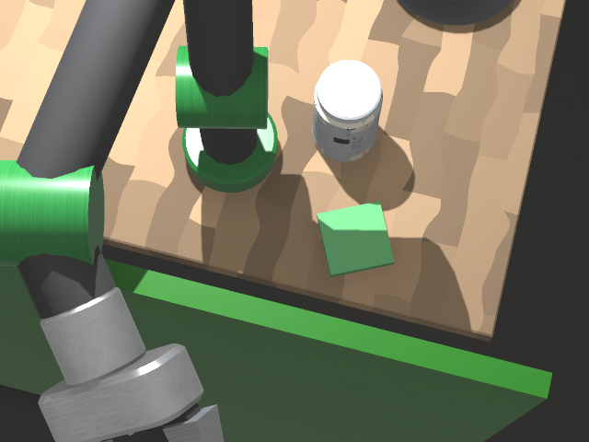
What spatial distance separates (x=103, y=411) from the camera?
887 mm

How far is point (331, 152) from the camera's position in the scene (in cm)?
131.2

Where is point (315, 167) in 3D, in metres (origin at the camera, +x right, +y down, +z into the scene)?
(0.022, -0.058, 1.337)

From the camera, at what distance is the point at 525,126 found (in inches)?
53.19

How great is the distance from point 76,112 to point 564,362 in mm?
1342

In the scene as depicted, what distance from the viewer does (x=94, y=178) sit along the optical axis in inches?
34.98

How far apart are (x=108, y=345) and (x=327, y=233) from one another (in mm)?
461

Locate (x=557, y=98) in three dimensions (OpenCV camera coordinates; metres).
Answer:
(0.455, -0.213, 2.164)

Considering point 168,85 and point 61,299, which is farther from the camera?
point 168,85

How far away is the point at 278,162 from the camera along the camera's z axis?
1.338 meters

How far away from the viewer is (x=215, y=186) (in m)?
1.311

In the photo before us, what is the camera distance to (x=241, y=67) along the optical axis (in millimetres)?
1112

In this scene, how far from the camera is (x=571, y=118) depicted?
2.154 m

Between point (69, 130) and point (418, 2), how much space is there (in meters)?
0.609

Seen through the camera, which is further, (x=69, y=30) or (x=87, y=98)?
(x=69, y=30)

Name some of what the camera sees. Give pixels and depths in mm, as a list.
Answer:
- tile (355, 238): 1305 mm

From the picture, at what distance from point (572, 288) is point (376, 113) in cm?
94.3

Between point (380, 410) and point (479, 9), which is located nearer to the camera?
point (380, 410)
